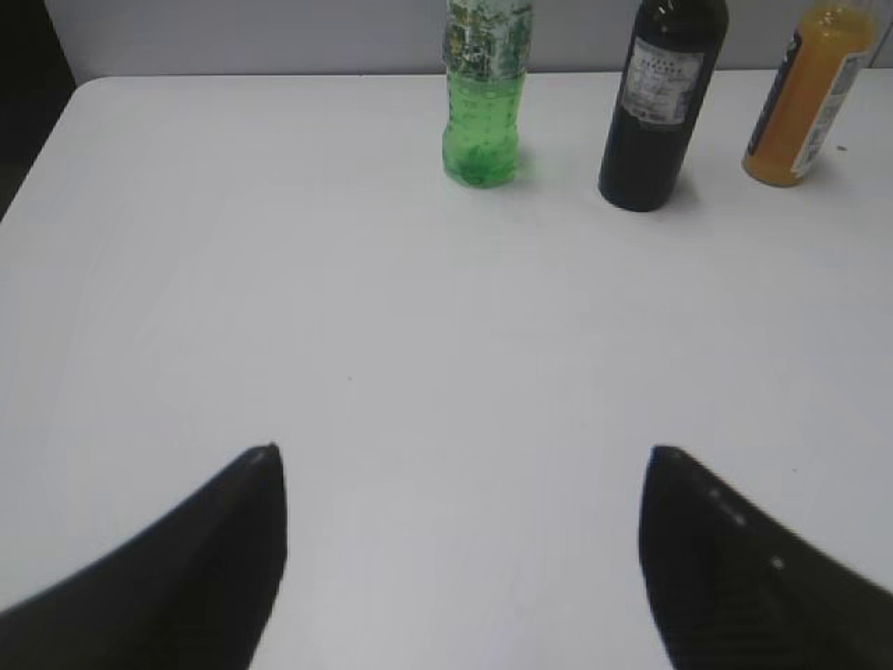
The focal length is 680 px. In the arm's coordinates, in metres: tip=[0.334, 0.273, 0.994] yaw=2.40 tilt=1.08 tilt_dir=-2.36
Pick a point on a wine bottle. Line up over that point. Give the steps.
Wine bottle: at (659, 98)
Spot straight below the gripper: below the image
Error right in the image ~ 0.140 m
Error up in the image ~ 0.344 m
Image right, in the arm's axes = (cos(yaw), sin(yaw)) = (cos(2.40), sin(2.40)) = (-0.737, 0.675)
Image up, in the arm's axes = (-sin(yaw), cos(yaw)) = (-0.675, -0.737)
Move = error right * image right + error up * image up = 0.140 * (-0.737, 0.675) + 0.344 * (-0.675, -0.737) = (-0.335, -0.159) m
Target = tip + move = (0.334, 0.273) + (-0.335, -0.159) = (-0.001, 0.114) m
Distance to move = sqrt((-0.335)**2 + (-0.159)**2) = 0.371 m
Lined up to begin with (within 0.02 m)? 0.371 >= 0.02, so no
